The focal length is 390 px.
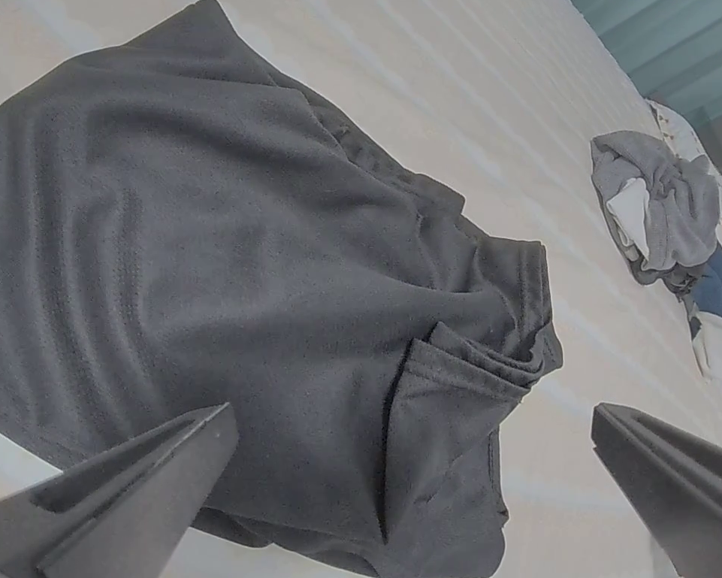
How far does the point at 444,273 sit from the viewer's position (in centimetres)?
22.0

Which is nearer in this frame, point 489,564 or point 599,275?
point 489,564

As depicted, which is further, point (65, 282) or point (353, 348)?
point (353, 348)

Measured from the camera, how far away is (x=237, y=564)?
0.139m

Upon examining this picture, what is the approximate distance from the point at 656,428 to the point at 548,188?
1.140ft

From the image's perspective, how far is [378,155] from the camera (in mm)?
220

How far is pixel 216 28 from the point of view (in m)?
0.161

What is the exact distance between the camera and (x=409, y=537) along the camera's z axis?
0.169 meters

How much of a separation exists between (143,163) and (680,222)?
21.56 inches

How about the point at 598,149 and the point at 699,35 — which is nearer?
the point at 598,149

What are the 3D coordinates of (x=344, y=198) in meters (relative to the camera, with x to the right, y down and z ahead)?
(-0.009, -0.044, 0.187)

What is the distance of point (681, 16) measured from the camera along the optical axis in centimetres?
93.9

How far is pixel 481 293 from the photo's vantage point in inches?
8.83

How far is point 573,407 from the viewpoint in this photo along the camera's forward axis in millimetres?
293

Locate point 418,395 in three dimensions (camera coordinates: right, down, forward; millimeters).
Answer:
(25, 49, 176)

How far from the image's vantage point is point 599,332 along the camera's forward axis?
0.348 metres

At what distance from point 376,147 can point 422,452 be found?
16.6cm

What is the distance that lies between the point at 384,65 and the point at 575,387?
306 millimetres

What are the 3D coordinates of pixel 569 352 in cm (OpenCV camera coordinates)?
(17.6, 6.0, 30.9)

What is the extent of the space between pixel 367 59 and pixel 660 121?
126.5 cm

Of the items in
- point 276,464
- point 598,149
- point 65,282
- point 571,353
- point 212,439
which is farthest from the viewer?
point 598,149

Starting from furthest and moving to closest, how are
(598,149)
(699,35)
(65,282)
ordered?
1. (699,35)
2. (598,149)
3. (65,282)

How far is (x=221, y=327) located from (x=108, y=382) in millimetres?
44
